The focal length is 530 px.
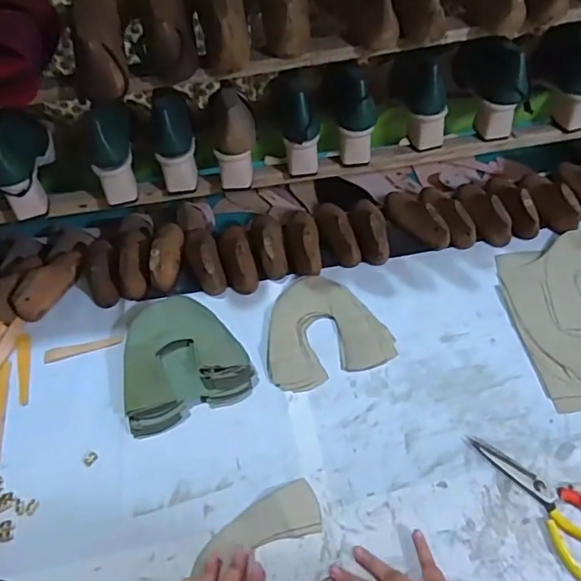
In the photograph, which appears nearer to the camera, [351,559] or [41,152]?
[351,559]

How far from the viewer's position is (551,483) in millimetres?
612

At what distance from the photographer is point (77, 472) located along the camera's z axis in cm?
66.9

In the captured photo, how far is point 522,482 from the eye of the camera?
2.020 feet

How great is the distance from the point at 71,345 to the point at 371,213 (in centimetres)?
50.5

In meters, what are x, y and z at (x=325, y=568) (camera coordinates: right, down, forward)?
(0.038, 0.304, 0.578)

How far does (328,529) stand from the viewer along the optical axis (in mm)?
605

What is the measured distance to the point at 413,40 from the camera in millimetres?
660

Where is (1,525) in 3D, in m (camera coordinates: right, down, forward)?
(-0.346, 0.282, 0.633)

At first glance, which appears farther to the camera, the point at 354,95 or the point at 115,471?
the point at 354,95

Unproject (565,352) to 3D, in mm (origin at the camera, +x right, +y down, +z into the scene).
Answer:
(370, 84, 711)

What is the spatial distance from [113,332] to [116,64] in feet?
1.26

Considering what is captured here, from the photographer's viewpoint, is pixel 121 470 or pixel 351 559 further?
pixel 121 470

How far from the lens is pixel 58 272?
840mm

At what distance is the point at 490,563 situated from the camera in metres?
0.58

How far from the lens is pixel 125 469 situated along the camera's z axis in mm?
670

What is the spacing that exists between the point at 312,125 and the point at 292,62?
108mm

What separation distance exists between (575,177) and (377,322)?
0.44 meters

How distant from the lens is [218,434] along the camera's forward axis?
27.02 inches

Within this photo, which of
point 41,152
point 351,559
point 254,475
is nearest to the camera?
point 351,559

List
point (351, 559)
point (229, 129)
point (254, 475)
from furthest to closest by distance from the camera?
point (229, 129) > point (254, 475) > point (351, 559)

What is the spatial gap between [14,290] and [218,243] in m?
0.32

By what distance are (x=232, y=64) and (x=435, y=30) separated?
0.25 metres
